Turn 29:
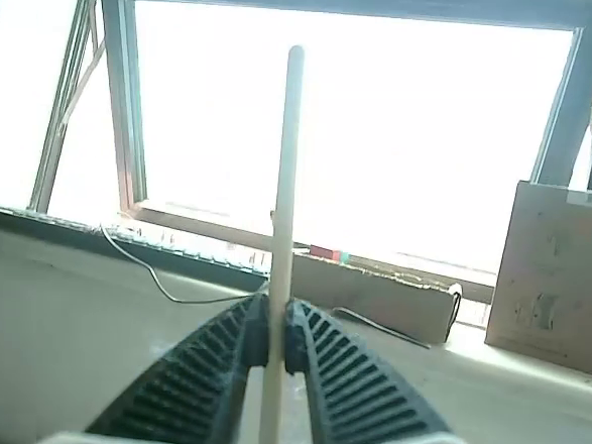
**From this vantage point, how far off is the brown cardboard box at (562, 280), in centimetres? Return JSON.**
{"result_cm": 47.0}

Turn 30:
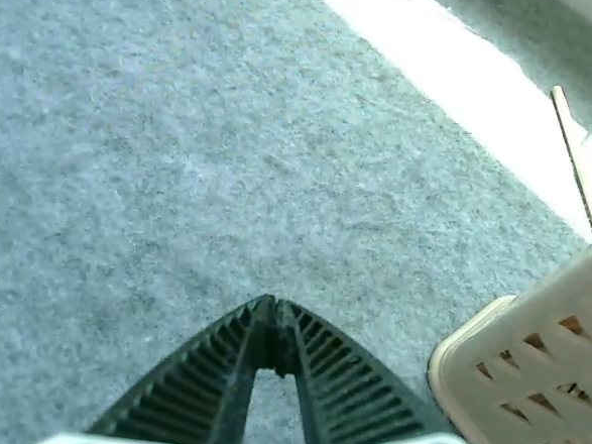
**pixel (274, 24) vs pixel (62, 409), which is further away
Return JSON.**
{"result": "pixel (274, 24)"}

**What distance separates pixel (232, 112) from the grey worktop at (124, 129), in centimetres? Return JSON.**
{"result_cm": 5.5}

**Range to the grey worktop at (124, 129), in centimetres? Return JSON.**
{"result_cm": 22.4}

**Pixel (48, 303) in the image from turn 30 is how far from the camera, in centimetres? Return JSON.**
{"result_cm": 17.4}

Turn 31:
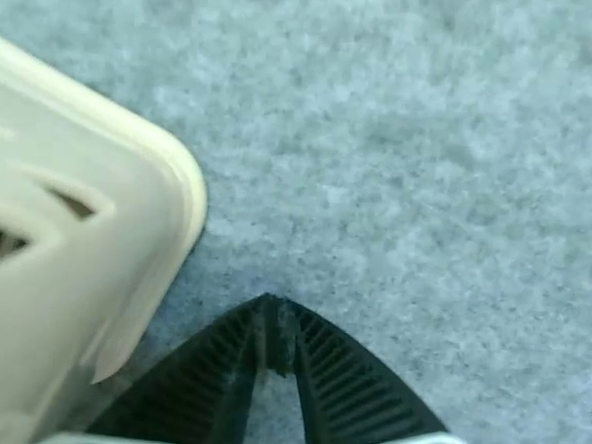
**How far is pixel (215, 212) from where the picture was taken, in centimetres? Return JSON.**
{"result_cm": 13.6}

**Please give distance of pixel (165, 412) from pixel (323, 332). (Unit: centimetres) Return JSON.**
{"result_cm": 4.2}

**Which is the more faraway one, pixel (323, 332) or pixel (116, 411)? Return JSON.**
{"result": "pixel (323, 332)"}

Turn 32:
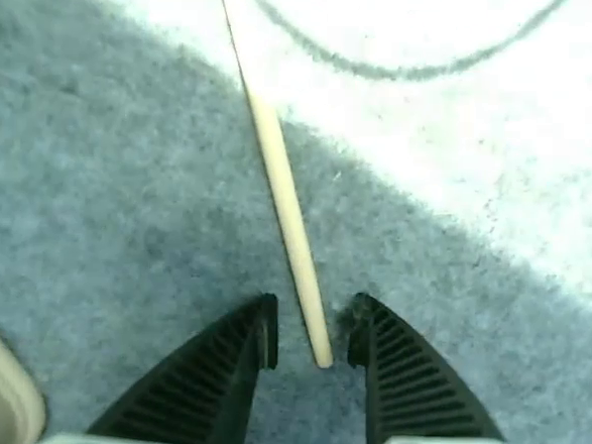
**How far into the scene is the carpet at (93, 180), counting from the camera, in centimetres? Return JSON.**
{"result_cm": 11.5}

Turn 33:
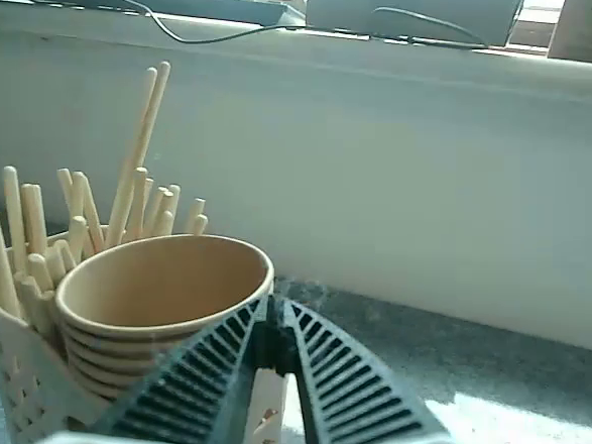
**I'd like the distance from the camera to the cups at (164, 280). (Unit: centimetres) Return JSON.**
{"result_cm": 22.5}

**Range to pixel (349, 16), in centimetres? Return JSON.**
{"result_cm": 41.2}

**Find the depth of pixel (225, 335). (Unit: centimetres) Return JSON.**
{"result_cm": 11.1}

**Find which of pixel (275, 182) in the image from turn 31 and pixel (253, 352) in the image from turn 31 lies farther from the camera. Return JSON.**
{"result": "pixel (275, 182) in the image from turn 31"}

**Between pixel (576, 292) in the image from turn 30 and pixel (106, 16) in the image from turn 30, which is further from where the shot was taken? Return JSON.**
{"result": "pixel (106, 16) in the image from turn 30"}

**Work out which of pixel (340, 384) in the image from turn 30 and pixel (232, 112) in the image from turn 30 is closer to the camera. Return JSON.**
{"result": "pixel (340, 384) in the image from turn 30"}

